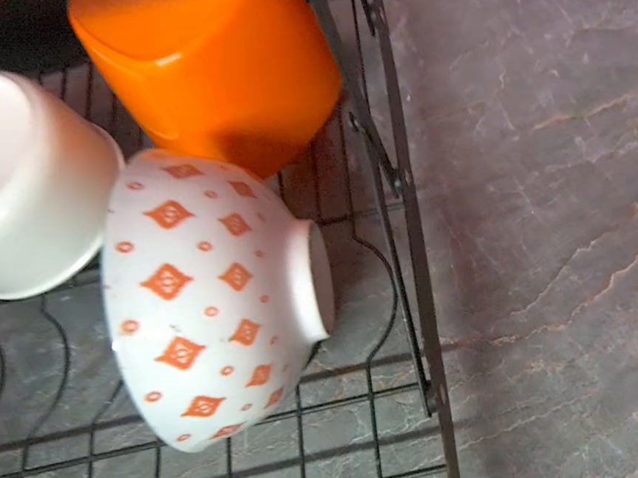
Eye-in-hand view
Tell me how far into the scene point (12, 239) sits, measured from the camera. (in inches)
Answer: It's 11.2 in away.
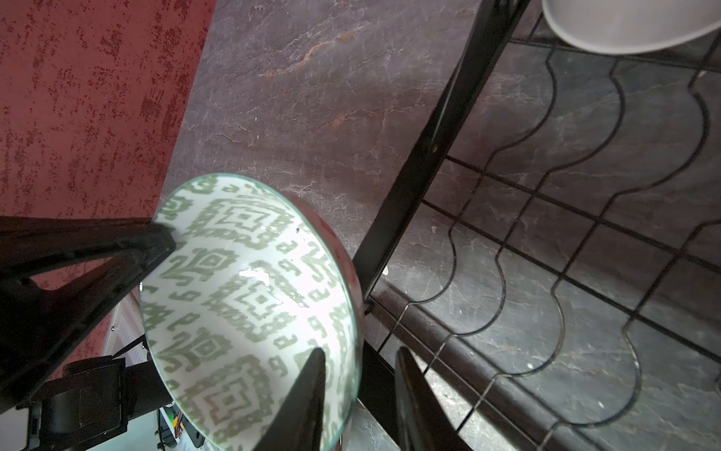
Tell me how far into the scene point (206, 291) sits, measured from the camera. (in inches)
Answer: It's 5.8 in away.
